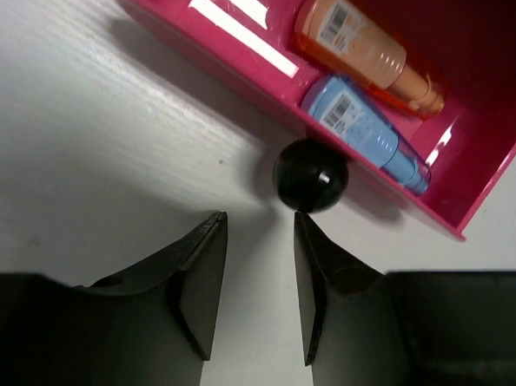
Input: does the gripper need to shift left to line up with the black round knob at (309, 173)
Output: No
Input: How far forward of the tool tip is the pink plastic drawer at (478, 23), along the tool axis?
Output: I'd say 8.4 centimetres.
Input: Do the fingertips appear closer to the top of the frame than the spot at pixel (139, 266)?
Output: Yes.
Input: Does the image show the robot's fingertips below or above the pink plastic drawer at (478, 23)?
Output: The robot's fingertips appear below the pink plastic drawer at (478, 23) in the image.
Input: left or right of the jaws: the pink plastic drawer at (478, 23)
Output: Right, judging by the image.
